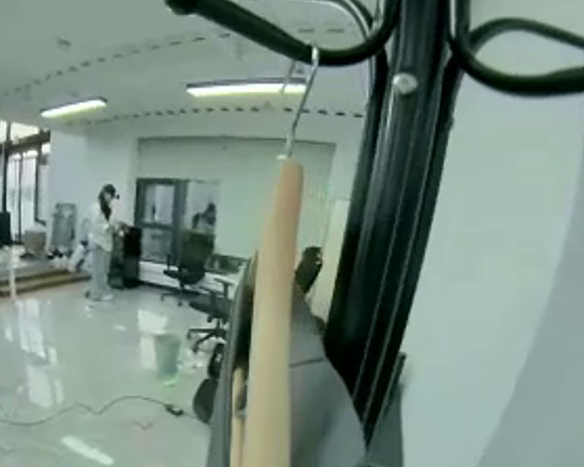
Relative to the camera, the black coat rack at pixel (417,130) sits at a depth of 166 mm.
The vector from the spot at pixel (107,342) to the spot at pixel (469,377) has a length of 3068 mm.
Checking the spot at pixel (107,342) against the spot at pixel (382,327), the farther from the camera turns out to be the spot at pixel (107,342).
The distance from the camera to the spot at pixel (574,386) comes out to 237 mm.
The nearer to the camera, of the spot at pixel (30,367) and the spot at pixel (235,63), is the spot at pixel (30,367).
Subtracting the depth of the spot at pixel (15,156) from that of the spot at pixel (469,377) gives -4442 mm.
